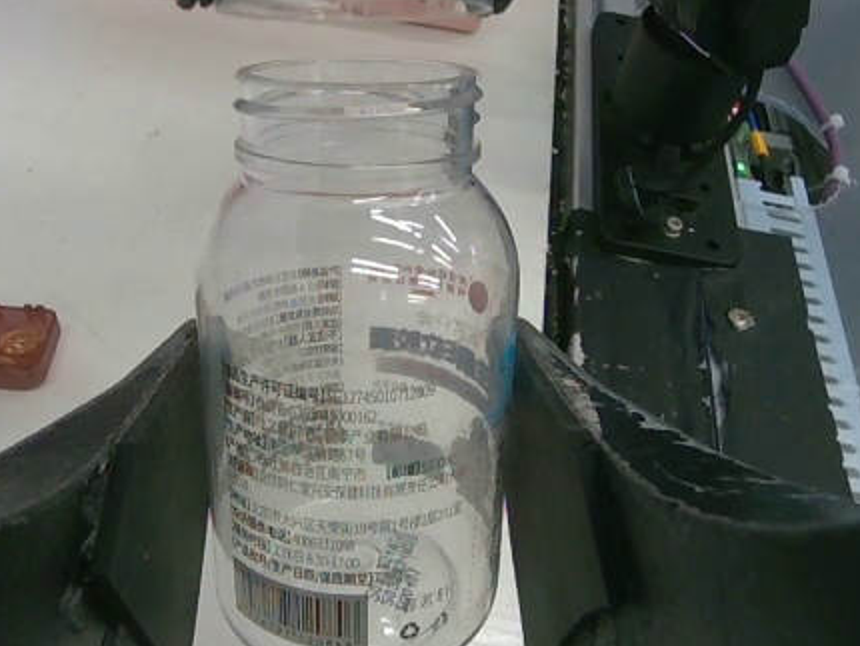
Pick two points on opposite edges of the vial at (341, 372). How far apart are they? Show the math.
True size ≈ 4.6 cm
Opposite edges: (203, 372), (511, 372)
Size in pixels = 511 - 203 = 308 px
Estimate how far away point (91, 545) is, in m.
0.07
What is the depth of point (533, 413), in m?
0.11
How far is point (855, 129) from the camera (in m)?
0.46
